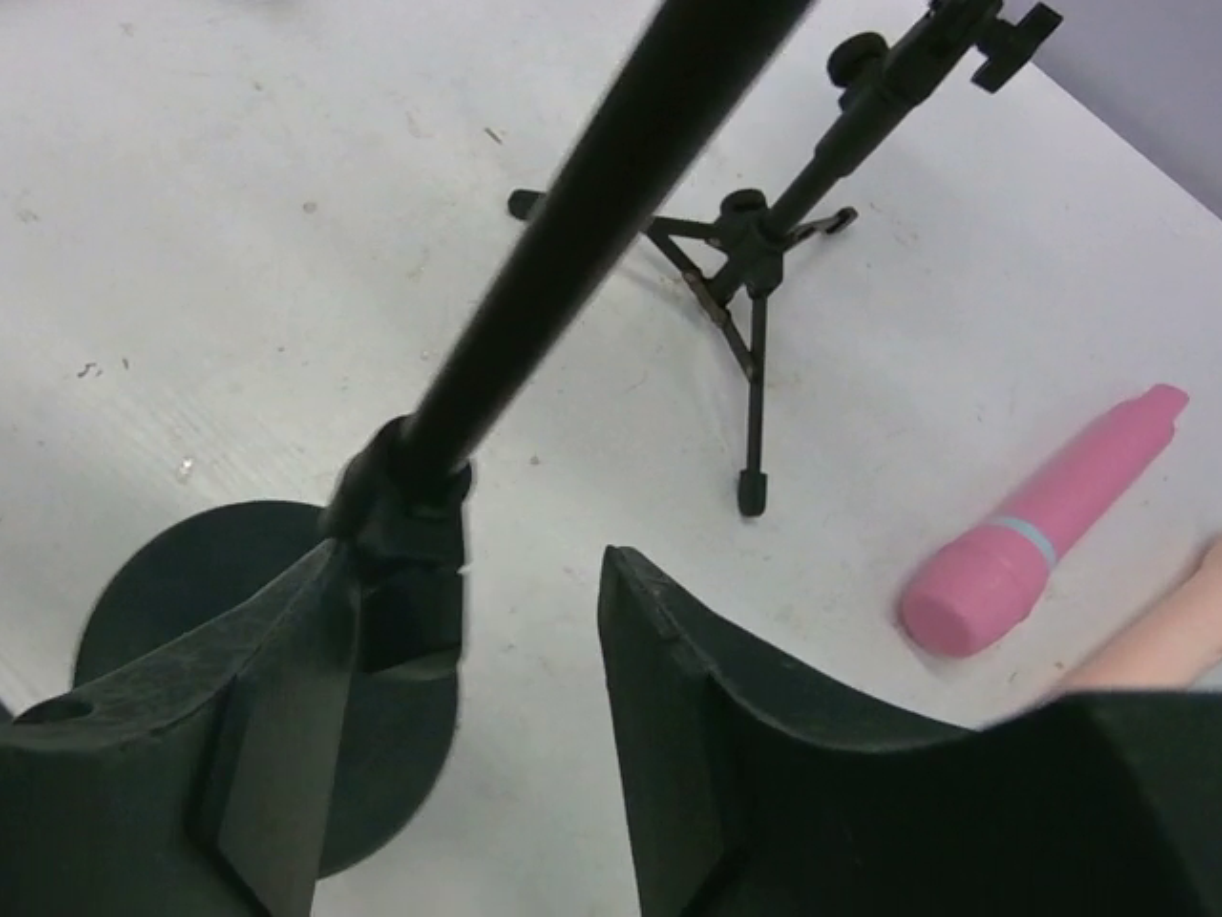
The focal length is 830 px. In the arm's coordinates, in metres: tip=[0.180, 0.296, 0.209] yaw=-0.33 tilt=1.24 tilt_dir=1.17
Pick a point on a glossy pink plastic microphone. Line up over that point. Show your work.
Glossy pink plastic microphone: at (974, 587)
Spot straight below the gripper: (472, 564)
Error right in the picture ≈ 0.257 m
Error up in the picture ≈ 0.040 m (measured in the arm's xy plane; from this camera angle, the point appears below the landing spot)
Picture right, in the arm's axes = (cos(yaw), sin(yaw)) = (cos(-0.33), sin(-0.33)) = (0.946, -0.324)
Picture up, in the arm's axes = (-sin(yaw), cos(yaw)) = (0.324, 0.946)
Move = error right × picture right + error up × picture up = 0.257 × (0.946, -0.324) + 0.040 × (0.324, 0.946) = (0.256, -0.045) m
New position = tip + move = (0.180, 0.296) + (0.256, -0.045) = (0.436, 0.251) m
Distance to move = √(0.256² + (-0.045)²) = 0.260 m
Lined up already (within 0.02 m)? 0.260 ≥ 0.02, so no
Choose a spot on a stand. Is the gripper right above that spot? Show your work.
Stand: at (884, 77)
Spot straight below the gripper: (472, 564)
Error right in the picture ≈ 0.152 m
Error up in the picture ≈ 0.189 m
Picture right, in the arm's axes = (cos(yaw), sin(yaw)) = (cos(-0.33), sin(-0.33)) = (0.946, -0.324)
Picture up, in the arm's axes = (-sin(yaw), cos(yaw)) = (0.324, 0.946)
Move = error right × picture right + error up × picture up = 0.152 × (0.946, -0.324) + 0.189 × (0.324, 0.946) = (0.205, 0.130) m
New position = tip + move = (0.180, 0.296) + (0.205, 0.130) = (0.385, 0.426) m
Distance to move = √(0.205² + 0.130²) = 0.243 m
Lined up (within 0.02 m)? 0.243 ≥ 0.02, so no
